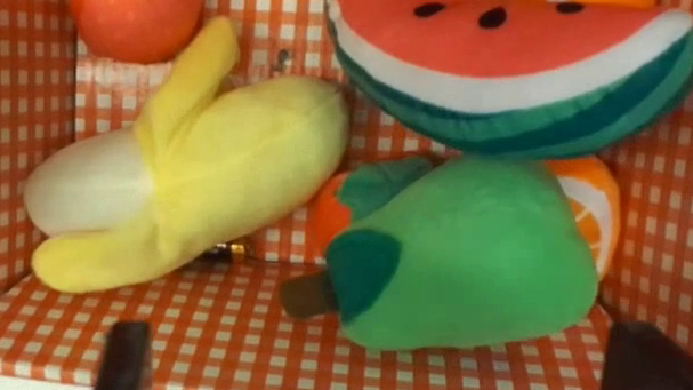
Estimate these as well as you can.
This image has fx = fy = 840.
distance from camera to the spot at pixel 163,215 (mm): 291
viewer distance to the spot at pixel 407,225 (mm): 266
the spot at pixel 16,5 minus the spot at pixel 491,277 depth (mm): 46
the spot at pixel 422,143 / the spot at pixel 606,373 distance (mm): 190
